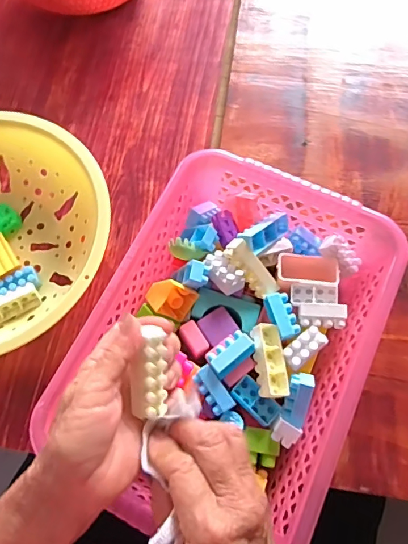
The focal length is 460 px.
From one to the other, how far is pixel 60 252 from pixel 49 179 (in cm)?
8.5

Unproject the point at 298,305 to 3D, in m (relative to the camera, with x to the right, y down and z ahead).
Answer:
(0.083, 0.029, 0.411)

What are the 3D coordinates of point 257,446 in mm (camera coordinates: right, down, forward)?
(43, 142, 384)

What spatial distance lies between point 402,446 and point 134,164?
386 mm

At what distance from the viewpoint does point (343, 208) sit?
0.42 m

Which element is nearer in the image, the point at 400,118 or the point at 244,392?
the point at 244,392

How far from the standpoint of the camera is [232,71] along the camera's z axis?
563 millimetres

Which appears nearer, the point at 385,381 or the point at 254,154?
the point at 385,381

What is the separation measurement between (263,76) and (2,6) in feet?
1.23

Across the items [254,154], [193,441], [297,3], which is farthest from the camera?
[297,3]

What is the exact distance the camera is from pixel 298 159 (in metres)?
0.52

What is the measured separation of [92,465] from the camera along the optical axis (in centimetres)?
27.3

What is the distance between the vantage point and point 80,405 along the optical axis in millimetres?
278

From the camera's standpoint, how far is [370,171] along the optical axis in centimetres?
51.6

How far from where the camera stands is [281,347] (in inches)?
15.68

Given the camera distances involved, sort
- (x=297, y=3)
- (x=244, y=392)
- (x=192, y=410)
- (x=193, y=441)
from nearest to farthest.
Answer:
(x=193, y=441), (x=192, y=410), (x=244, y=392), (x=297, y=3)

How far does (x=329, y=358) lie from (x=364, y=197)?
18.9 cm

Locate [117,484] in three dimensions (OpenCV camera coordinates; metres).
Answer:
(-0.054, 0.130, 0.284)

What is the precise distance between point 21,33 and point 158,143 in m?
0.26

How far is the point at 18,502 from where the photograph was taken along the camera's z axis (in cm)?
27.3

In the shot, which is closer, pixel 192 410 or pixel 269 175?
pixel 192 410

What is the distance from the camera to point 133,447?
0.30 m

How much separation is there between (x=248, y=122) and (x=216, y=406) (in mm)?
331
